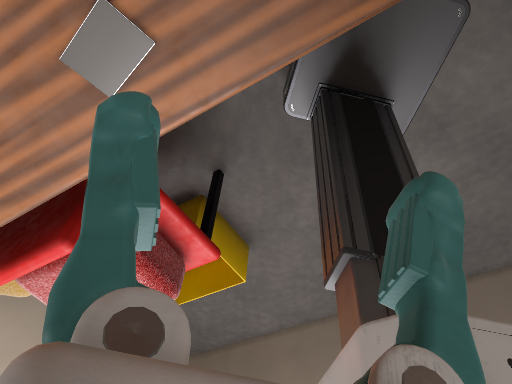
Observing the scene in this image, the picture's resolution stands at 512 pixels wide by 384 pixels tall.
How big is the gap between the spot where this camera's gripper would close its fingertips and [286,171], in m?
1.610

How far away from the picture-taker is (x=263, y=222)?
75.91 inches

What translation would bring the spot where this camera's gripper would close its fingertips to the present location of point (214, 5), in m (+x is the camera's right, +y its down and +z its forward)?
(-0.057, -0.211, 0.356)

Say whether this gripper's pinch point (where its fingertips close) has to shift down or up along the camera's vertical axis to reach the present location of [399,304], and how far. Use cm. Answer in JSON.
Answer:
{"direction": "down", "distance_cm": 3.7}

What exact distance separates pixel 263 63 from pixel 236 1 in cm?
8.1

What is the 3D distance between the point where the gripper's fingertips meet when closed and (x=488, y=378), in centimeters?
25.7

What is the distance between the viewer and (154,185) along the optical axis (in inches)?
3.52

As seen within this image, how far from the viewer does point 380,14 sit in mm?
1069

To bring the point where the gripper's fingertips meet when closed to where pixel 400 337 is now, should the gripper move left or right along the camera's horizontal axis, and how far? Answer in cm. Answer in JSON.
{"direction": "right", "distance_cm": 2.4}

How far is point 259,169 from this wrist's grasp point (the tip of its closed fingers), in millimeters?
1608

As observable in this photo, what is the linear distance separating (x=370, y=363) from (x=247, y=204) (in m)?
1.557

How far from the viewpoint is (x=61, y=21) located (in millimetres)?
502

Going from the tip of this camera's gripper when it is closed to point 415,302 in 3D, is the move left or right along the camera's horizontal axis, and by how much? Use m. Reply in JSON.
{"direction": "right", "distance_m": 0.028}

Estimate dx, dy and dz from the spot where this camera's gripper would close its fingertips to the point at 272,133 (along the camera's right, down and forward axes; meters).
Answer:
(0.058, -0.223, 1.487)

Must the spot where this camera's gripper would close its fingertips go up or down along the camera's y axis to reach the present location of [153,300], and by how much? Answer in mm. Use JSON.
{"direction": "down", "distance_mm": 28}

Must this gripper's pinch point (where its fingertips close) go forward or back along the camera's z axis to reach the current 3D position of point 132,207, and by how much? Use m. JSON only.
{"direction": "back", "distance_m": 0.039}

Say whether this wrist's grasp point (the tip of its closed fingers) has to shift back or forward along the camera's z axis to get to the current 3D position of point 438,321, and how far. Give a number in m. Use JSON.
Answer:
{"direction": "back", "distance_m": 0.039}

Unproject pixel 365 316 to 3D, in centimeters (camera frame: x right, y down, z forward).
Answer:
(16.7, 19.0, 61.8)

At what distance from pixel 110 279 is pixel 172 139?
64.31 inches

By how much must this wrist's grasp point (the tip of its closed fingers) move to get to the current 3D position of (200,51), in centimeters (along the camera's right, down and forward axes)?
(-7.8, -16.9, 39.3)
